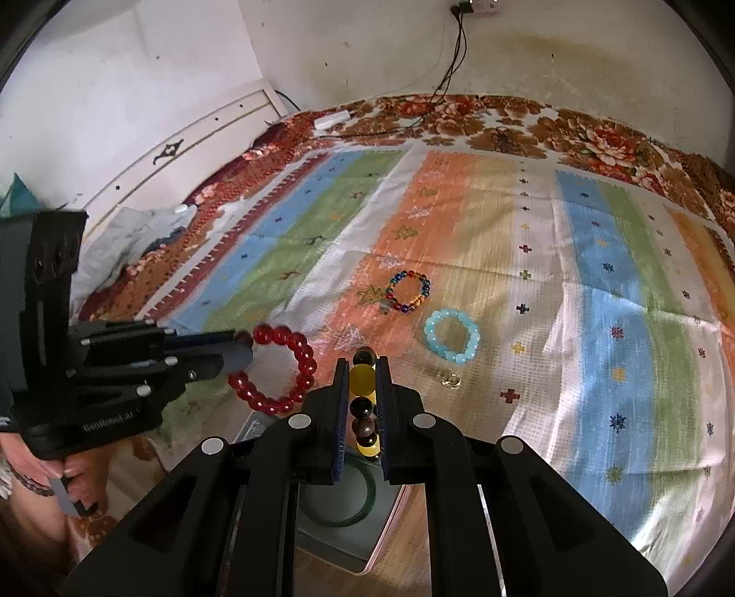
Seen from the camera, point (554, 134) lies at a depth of 587 millimetres.
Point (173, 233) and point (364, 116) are 753 millimetres apart.
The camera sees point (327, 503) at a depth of 206 millimetres.
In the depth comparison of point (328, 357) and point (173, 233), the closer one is point (328, 357).
